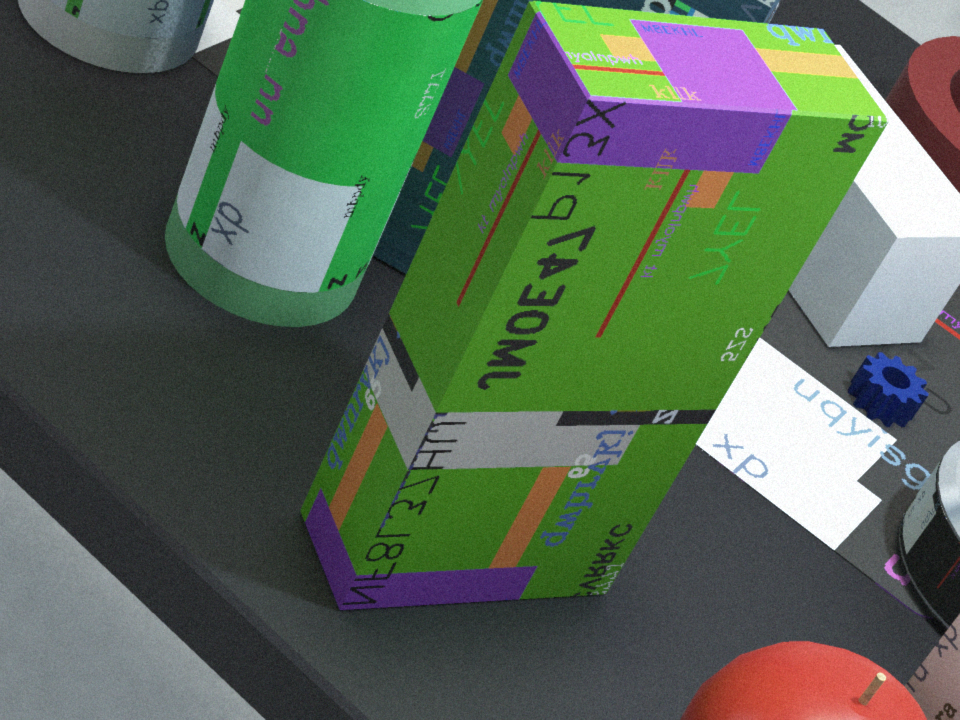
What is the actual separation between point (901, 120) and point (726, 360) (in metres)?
0.29

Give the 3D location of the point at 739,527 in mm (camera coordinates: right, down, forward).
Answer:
(82, 53, 693)

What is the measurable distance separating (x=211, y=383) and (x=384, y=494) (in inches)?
3.77

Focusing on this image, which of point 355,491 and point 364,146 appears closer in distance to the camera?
point 355,491

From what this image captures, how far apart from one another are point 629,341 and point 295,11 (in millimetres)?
141

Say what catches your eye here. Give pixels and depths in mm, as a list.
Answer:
- gear [888,390]: 754 mm

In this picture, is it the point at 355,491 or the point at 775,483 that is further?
the point at 775,483

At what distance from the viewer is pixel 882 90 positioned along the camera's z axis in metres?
0.94

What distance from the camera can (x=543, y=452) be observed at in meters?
0.58

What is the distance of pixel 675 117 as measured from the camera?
508 mm

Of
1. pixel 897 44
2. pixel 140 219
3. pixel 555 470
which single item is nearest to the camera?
pixel 555 470

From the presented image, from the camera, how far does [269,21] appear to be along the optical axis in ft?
2.05

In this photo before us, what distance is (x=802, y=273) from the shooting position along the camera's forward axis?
0.79 metres

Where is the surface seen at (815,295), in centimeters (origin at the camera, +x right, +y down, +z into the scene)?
(12.1, -2.3, 78.5)

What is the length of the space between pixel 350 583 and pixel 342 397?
0.09 metres

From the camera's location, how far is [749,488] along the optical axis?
0.71m

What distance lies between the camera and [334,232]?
0.66m

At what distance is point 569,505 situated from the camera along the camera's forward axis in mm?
607
